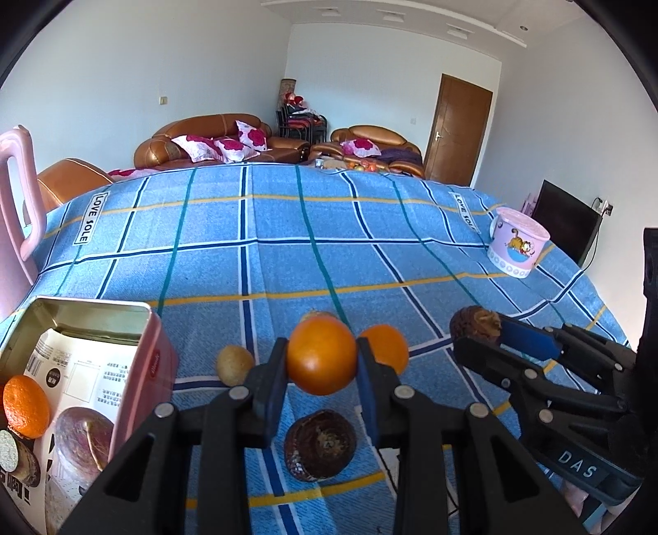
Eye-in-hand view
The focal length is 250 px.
the surface at (119,199) depth from viewpoint ... 25.4 centimetres
the surface at (503,160) depth (from camera) ... 258.4 centimetres
more remote of the surface at (249,121) and the surface at (203,310) ... The surface at (249,121)
the surface at (518,348) distance to camera ... 12.1 centimetres
front-most of the surface at (355,147), the surface at (253,173) ... The surface at (253,173)
